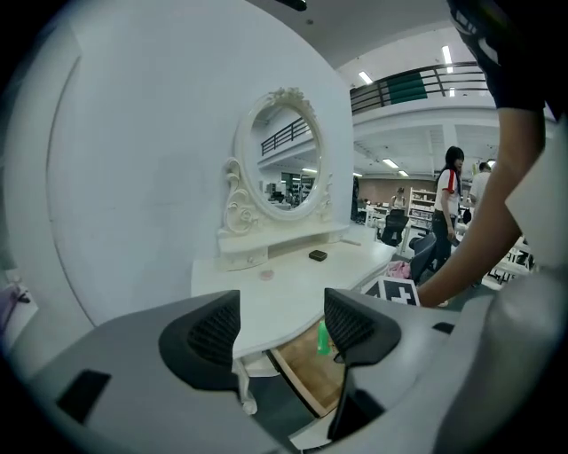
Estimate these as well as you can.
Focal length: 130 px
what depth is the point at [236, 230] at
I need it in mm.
About 587 millimetres from the camera.
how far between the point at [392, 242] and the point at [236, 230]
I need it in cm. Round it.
About 420 centimetres.
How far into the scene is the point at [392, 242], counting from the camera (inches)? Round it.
125 inches, roughly.
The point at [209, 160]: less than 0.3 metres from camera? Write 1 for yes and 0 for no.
0
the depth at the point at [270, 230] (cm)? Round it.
I'd estimate 68 centimetres.
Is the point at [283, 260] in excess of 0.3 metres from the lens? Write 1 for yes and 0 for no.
1
